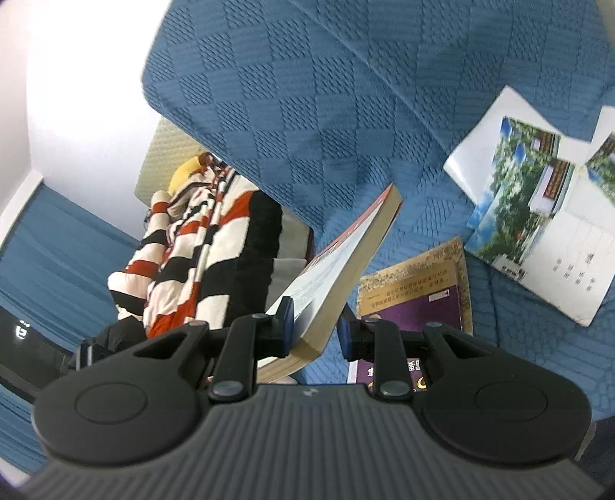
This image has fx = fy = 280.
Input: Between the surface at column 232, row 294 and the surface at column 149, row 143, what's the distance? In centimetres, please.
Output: around 169.3 cm
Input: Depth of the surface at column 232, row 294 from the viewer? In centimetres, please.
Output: around 49.6 cm
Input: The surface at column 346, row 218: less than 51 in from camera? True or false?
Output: true
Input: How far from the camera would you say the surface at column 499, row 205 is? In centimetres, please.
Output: around 29.4 cm
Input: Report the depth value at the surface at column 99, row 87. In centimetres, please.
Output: around 131.5 cm
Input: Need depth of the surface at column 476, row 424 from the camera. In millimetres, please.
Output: around 40 mm
